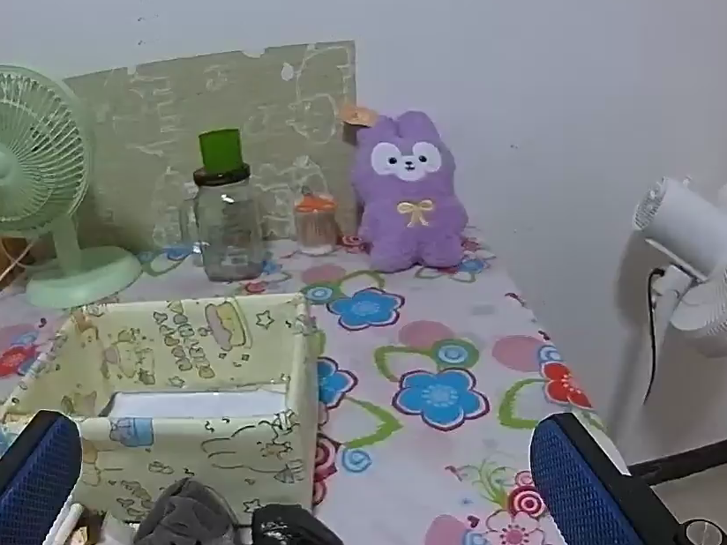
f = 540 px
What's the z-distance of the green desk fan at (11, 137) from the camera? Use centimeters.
The green desk fan at (11, 137) sits about 53.4 centimeters away.
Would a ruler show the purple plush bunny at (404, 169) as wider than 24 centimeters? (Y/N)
N.
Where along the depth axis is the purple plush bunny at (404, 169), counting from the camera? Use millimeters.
Around 671 millimeters.
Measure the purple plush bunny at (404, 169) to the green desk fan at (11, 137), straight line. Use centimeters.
That's roughly 47.4 centimeters.
